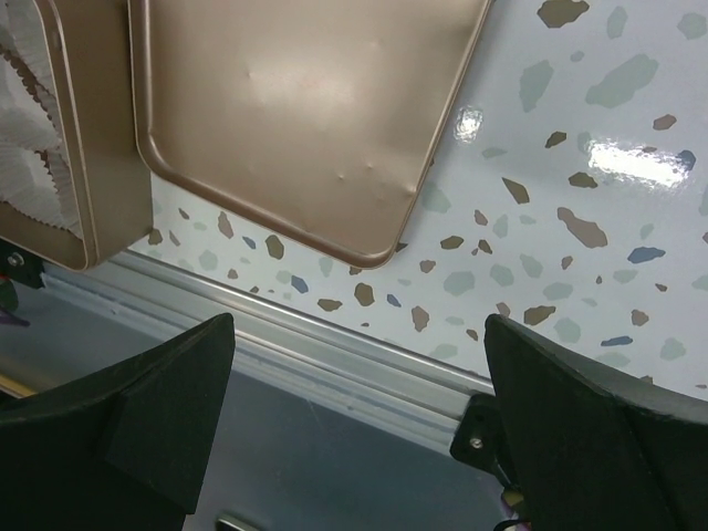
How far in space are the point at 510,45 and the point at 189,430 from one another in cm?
19.9

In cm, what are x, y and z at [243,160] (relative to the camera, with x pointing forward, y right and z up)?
(27.4, -7.5, 7.0)

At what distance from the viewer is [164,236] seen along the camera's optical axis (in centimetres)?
33.8

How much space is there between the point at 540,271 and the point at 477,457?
0.16 m

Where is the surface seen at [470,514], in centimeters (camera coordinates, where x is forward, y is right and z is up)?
(37.6, 9.4, -21.1)

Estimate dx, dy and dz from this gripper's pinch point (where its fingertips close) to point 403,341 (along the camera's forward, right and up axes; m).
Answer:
(0.158, 0.030, -0.031)

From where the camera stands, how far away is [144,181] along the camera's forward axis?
0.31 metres

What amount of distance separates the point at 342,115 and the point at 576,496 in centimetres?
20.7

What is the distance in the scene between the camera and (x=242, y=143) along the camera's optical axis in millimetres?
268

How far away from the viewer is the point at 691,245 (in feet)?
0.69

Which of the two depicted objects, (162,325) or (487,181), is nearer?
(487,181)

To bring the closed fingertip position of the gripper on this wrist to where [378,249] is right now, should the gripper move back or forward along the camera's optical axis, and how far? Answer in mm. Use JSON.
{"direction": "forward", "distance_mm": 123}

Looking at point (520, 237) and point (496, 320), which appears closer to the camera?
point (496, 320)

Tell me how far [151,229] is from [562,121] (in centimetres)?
29.4

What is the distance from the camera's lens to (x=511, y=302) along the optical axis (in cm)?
26.2

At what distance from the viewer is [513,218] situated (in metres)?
0.23

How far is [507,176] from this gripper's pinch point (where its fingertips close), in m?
0.13

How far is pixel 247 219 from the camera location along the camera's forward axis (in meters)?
0.28

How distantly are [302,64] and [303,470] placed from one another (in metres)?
0.37

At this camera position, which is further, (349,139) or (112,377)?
(349,139)

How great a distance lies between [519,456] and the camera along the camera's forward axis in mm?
116

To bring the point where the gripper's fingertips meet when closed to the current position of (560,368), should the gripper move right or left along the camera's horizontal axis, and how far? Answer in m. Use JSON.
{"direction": "right", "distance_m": 0.044}

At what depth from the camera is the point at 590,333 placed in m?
0.25

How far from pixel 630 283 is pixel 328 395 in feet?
0.77

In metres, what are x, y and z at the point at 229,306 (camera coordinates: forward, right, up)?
(0.351, -0.108, -0.028)

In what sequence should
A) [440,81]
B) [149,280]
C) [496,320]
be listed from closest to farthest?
[496,320] → [440,81] → [149,280]

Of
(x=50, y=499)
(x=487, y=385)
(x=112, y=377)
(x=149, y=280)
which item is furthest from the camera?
(x=149, y=280)
